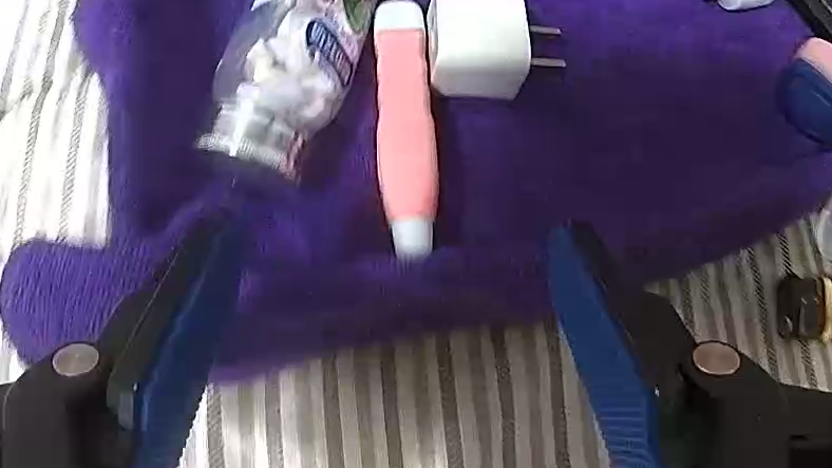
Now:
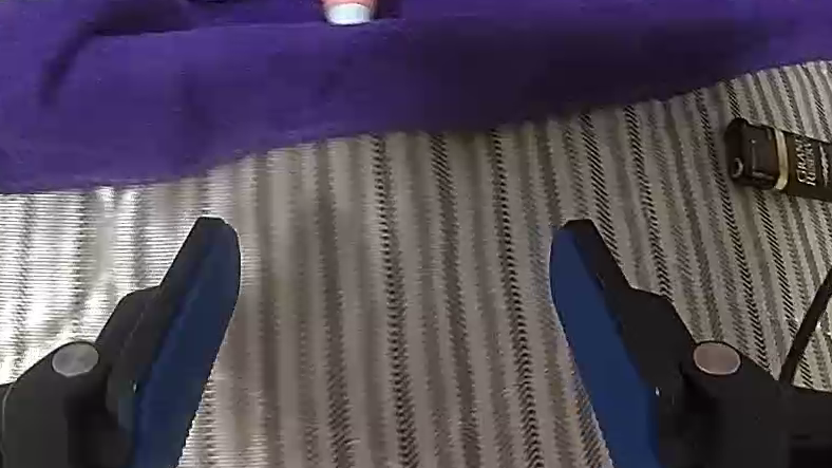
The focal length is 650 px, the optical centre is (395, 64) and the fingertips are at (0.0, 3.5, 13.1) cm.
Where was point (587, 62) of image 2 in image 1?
[647, 248]
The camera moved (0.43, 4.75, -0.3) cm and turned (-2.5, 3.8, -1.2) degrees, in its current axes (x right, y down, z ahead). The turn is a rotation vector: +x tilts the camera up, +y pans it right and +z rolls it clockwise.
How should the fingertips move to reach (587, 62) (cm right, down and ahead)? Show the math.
In image 1: (647, 248)
Lens distortion: too large to triangulate
Depth by eye ≈ 17.0 cm
Right of the camera ≈ 5.2 cm
Down from the camera ≈ -0.1 cm
From the fingertips = (right, down, depth) − fingertips = (5.2, -0.1, 17.0) − (0.0, 3.5, 13.1) = (5.2, -3.6, 3.9) cm
Is that point where the fingertips would close? no
